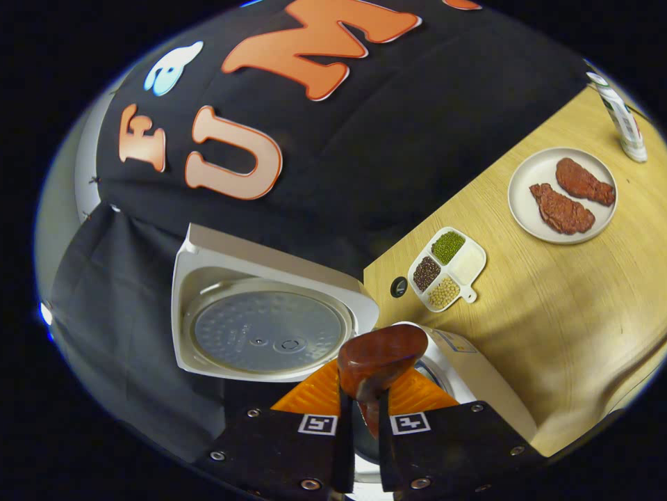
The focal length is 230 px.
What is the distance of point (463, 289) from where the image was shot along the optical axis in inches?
13.40

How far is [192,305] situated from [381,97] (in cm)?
51.2

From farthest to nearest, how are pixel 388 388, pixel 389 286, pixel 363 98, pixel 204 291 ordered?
pixel 389 286 > pixel 363 98 > pixel 204 291 > pixel 388 388

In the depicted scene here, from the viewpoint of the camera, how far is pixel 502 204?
1.111ft

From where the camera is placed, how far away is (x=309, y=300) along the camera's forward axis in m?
0.195

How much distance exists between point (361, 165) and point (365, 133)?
95 mm

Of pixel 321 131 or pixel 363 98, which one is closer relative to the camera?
pixel 363 98

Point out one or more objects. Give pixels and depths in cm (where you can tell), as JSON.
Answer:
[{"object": "wooden table", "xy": [581, 299]}, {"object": "white bottle", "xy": [622, 121]}, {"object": "cooker", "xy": [470, 379], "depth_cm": 14.2}]

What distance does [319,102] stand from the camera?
1.246 feet

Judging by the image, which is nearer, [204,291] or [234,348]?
[204,291]

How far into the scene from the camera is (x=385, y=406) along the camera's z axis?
0.073 meters

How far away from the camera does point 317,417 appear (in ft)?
0.204

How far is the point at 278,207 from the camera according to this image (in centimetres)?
62.4

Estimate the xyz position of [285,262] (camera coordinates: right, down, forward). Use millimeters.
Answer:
(-38, 11, 177)

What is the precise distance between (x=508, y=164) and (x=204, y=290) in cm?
58.1

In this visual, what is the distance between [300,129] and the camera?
0.437 m

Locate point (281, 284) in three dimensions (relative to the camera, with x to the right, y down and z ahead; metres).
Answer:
(-0.042, 0.031, 0.176)

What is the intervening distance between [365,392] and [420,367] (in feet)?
0.412
